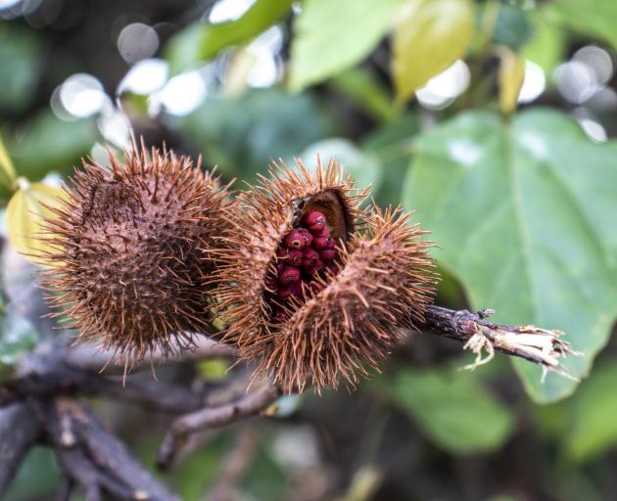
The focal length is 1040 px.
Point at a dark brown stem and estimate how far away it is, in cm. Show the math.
Position in the image: (498, 338)
Opposite edges: (425, 318), (576, 353)
Apparent size = sqrt((576 - 425)**2 + (353 - 318)**2) = 155 px
Real size ~ 2.9 cm
Depth = focal length * real size / apparent size = 1040 * 2.9 / 155 = 19.5 cm
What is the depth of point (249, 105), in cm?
40.3
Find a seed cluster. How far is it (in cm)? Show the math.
Position in the image: (301, 264)
Opposite edges: (273, 321), (324, 215)
Apparent size = sqrt((324 - 273)**2 + (321 - 215)**2) = 118 px
Real size ~ 2.5 cm
Depth = focal length * real size / apparent size = 1040 * 2.5 / 118 = 22.0 cm
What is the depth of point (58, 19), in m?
0.490
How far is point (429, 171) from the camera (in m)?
0.288
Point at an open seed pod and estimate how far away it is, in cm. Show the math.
Position in the image: (319, 278)
Opposite edges: (300, 160), (331, 386)
Apparent size = sqrt((331 - 300)**2 + (386 - 160)**2) = 228 px
Real size ~ 4.7 cm
Depth = focal length * real size / apparent size = 1040 * 4.7 / 228 = 21.4 cm
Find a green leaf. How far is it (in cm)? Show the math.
Position in the image: (452, 408)
Opposite edges: (379, 382), (507, 436)
Apparent size = sqrt((507 - 379)**2 + (436 - 382)**2) = 139 px
Real size ~ 5.5 cm
Depth = focal length * real size / apparent size = 1040 * 5.5 / 139 = 41.2 cm
